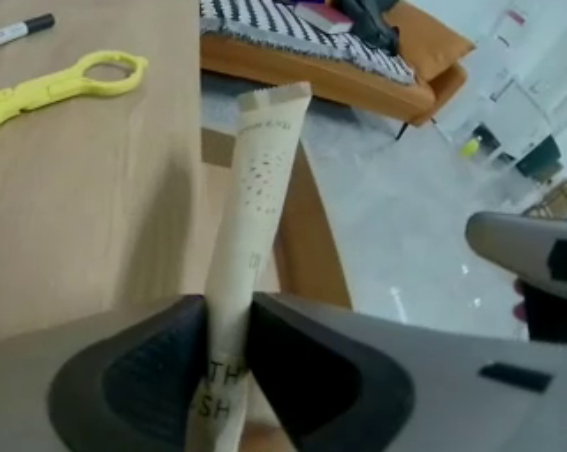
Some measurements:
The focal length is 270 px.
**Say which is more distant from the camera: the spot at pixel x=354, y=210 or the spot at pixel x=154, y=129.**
The spot at pixel x=354, y=210.

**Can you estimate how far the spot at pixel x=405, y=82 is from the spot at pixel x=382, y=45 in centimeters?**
19 centimeters.

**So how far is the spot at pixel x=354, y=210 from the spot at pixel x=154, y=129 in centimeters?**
90 centimeters.

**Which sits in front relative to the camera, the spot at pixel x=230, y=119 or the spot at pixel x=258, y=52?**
The spot at pixel x=258, y=52.

